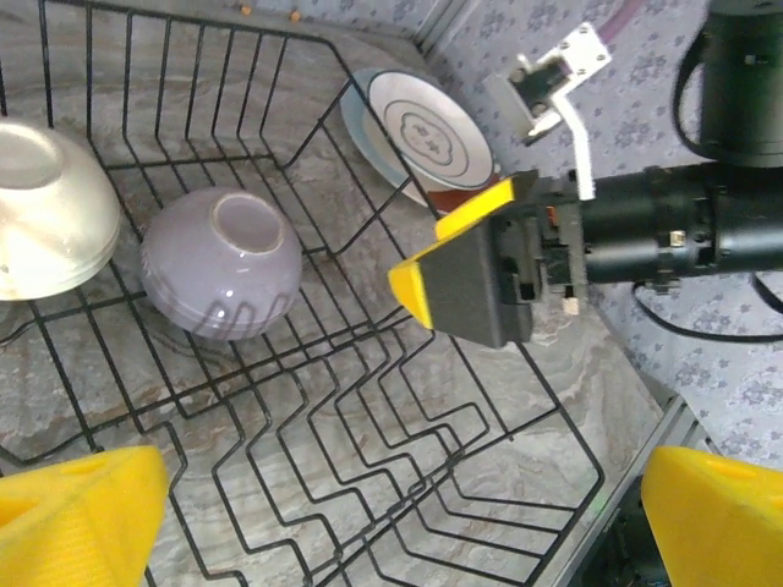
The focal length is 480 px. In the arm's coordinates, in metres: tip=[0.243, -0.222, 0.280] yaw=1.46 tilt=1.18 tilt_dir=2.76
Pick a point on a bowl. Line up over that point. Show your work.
Bowl: pixel (222, 253)
Spot straight below the gripper: below the picture
Offset right in the picture ≈ -0.027 m
Offset up in the picture ≈ 0.175 m
Picture right, in the arm's axes = (cos(yaw), sin(yaw)) = (cos(1.46), sin(1.46)) = (0.111, 0.994)
Picture up, in the arm's axes = (-sin(yaw), cos(yaw)) = (-0.994, 0.111)
Move = offset right * picture right + offset up * picture up = -0.027 * (0.111, 0.994) + 0.175 * (-0.994, 0.111) = (-0.177, -0.007) m
Goal = tip + move = (0.243, -0.222) + (-0.177, -0.007) = (0.066, -0.229) m
Distance to move = sqrt((-0.177)^2 + (-0.007)^2) = 0.177 m
Already lined up (within 0.02 m)? 0.177 >= 0.02, so no
